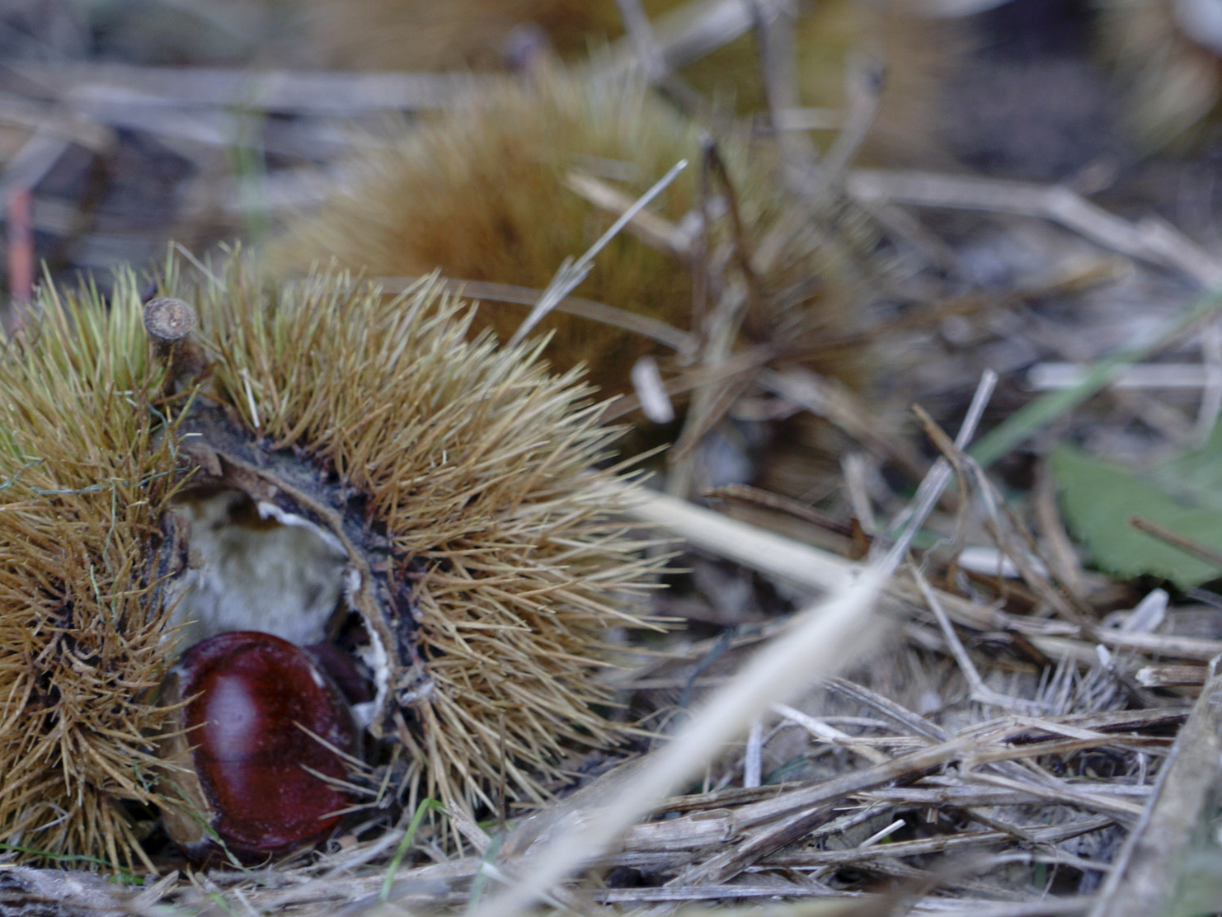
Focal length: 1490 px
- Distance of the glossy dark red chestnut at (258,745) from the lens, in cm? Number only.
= 16.0
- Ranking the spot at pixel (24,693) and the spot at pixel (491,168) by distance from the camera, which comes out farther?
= spot at pixel (491,168)
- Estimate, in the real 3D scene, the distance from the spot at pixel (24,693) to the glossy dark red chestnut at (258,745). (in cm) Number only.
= 2.5
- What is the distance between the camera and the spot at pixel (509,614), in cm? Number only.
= 16.1
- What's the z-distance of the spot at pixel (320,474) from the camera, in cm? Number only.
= 16.7
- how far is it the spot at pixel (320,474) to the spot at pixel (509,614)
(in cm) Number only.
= 2.7
